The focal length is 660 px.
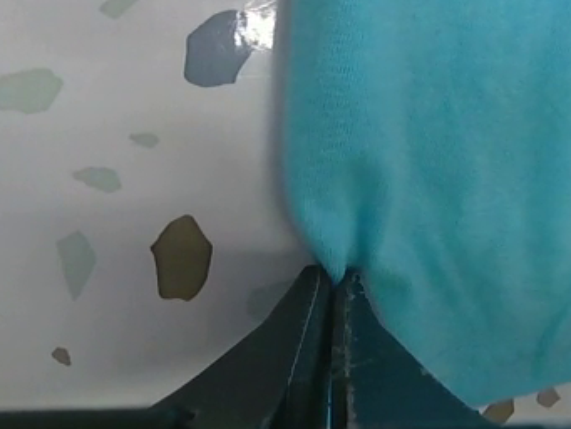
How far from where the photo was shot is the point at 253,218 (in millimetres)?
140

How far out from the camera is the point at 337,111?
0.423 ft

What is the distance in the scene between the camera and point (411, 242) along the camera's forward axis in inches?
5.93

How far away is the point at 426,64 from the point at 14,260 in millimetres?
89

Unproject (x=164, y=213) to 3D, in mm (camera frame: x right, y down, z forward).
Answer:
(-24, 0, 134)

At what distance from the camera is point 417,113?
0.14 m

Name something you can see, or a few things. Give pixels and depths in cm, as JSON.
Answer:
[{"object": "turquoise cloth", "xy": [543, 67], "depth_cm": 13.9}]

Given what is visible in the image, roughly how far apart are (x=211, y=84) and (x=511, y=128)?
0.07 m

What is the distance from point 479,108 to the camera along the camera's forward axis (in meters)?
0.14

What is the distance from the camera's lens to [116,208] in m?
0.13

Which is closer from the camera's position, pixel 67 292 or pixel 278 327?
pixel 278 327

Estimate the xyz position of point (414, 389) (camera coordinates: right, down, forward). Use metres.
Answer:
(0.016, 0.022, 0.080)

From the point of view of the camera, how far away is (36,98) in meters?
0.12

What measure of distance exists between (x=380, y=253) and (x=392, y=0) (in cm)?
5.6

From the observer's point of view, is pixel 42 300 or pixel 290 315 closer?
pixel 290 315

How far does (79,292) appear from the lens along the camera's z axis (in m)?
0.14

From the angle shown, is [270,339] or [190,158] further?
[190,158]

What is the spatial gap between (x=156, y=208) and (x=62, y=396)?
1.93 inches
